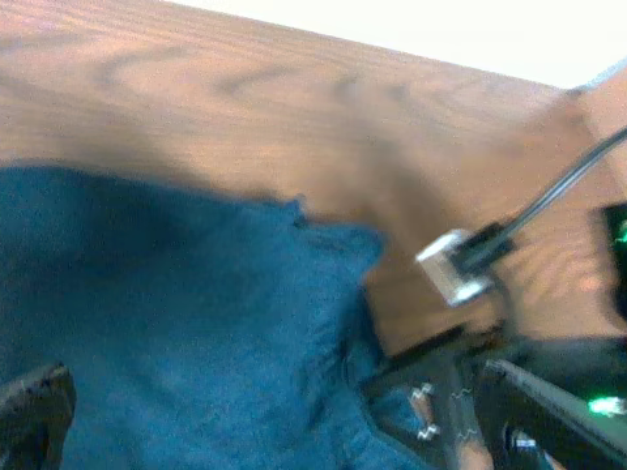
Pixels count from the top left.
Depth-wise, of the surface at column 47, row 63 and the surface at column 583, row 20, the nearer is the surface at column 47, row 63.
The distance between the lens and the surface at column 289, row 287 is 33 cm.
The surface at column 433, row 206 has a depth from the camera of 47 cm.
The surface at column 470, row 30 and the surface at column 289, row 287 sit about 44 cm from each other.
The Euclidean distance from the surface at column 47, row 63 to the surface at column 48, row 26 measures 4 cm.
